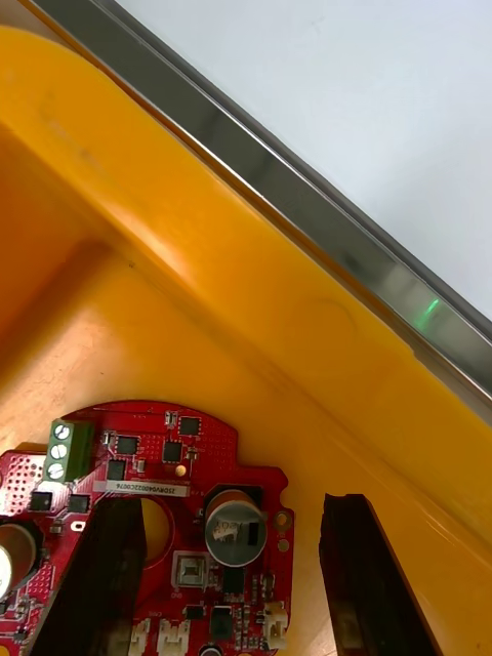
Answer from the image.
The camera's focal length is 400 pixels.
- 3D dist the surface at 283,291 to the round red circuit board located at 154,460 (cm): 8.1
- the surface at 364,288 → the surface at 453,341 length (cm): 2.8
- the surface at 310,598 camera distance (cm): 12.4
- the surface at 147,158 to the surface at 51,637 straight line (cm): 7.8
